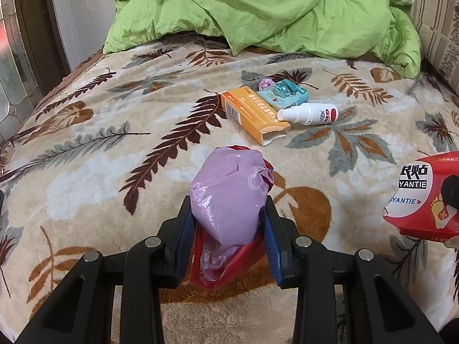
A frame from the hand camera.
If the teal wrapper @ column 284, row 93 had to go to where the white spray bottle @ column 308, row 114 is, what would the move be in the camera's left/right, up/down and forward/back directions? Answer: Right 1.5 cm, then down 4.2 cm, then back 5.9 cm.
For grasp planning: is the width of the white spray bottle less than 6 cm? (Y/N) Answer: Y.
